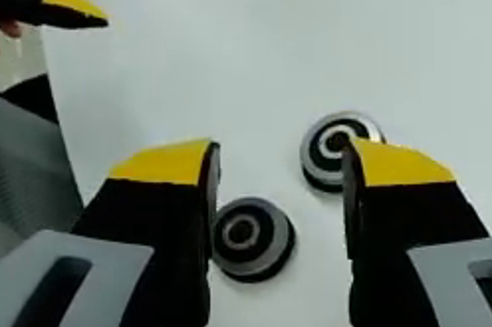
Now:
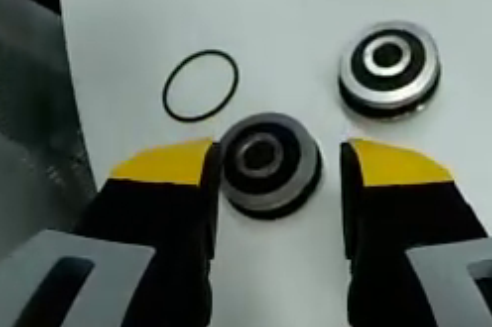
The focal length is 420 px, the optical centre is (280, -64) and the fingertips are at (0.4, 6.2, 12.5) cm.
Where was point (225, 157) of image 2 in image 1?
[213, 234]
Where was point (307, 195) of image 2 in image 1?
[283, 261]
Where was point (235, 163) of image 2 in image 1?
[221, 238]
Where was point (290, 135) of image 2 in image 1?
[264, 214]
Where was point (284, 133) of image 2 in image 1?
[259, 212]
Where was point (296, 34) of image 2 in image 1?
[266, 127]
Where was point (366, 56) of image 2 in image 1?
[320, 144]
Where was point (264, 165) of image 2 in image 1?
[245, 239]
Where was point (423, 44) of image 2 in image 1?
[369, 131]
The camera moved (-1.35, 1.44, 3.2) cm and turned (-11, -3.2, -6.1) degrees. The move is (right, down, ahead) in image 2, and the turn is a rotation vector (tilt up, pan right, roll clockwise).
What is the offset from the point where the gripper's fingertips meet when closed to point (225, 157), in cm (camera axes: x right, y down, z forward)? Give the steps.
Match in image 1: (213, 234)
Lens distortion: too large to triangulate
Depth by eye ≈ 14.6 cm
Right of the camera ≈ -2.2 cm
Down from the camera ≈ 8.6 cm
From the fingertips = (right, down, depth) - fingertips = (-2.2, 8.6, 14.6) - (0.4, 6.2, 12.5) = (-2.6, 2.4, 2.1) cm
Would the fingertips close on that exact spot? no
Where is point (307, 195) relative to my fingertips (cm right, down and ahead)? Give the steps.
Match in image 1: (283, 261)
Lens distortion: too large to triangulate
Depth by eye ≈ 13.7 cm
Right of the camera ≈ 1.0 cm
Down from the camera ≈ 9.8 cm
From the fingertips = (right, down, depth) - fingertips = (1.0, 9.8, 13.7) - (0.4, 6.2, 12.5) = (0.6, 3.6, 1.2) cm
Would the fingertips close on that exact spot? no
